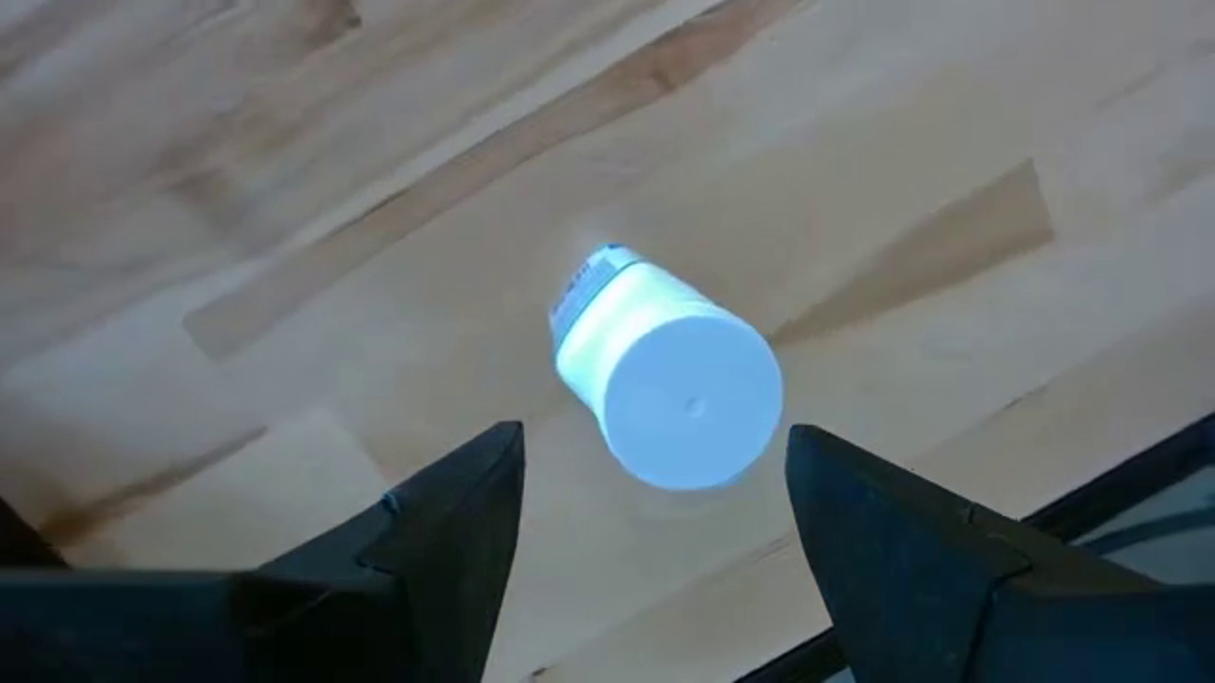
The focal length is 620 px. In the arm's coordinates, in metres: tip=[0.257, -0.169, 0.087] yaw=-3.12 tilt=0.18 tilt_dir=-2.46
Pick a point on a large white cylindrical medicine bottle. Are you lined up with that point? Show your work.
Large white cylindrical medicine bottle: at (663, 370)
Where the gripper would land: (648, 417)
Error right in the picture: about 0.003 m
Error up in the picture: about 0.010 m
Picture right, in the arm's axes = (cos(yaw), sin(yaw)) = (cos(-3.12), sin(-3.12)) = (-1.000, -0.022)
Picture up, in the arm's axes = (-sin(yaw), cos(yaw)) = (0.022, -1.000)
Move = error right * picture right + error up * picture up = 0.003 * (-1.000, -0.022) + 0.010 * (0.022, -1.000) = (-0.003, -0.010) m
Target = tip + move = (0.257, -0.169) + (-0.003, -0.010) = (0.254, -0.179) m
Length of the move = sqrt((-0.003)^2 + (-0.010)^2) = 0.010 m
Lined up (within 0.02 m)? 0.010 < 0.02, so yes
